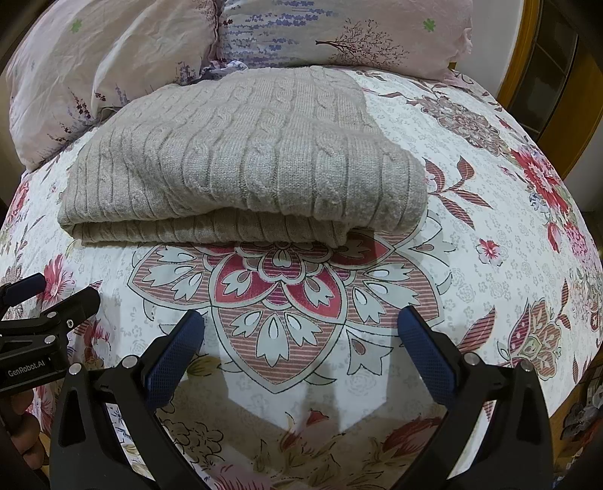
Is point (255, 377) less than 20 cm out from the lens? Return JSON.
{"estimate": true}
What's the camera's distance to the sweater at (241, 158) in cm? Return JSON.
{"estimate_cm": 8.4}
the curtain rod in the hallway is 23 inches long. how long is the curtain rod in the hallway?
the curtain rod in the hallway is 23 inches long.
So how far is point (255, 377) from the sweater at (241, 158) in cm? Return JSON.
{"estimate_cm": 9.5}
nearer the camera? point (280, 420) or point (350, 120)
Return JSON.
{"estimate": "point (280, 420)"}
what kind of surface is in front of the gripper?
it's a bed covered with a white sheet with a floral print.
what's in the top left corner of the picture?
that's a pale pillow with a flowery pattern.
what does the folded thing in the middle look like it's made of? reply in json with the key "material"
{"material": "knitted yarn"}
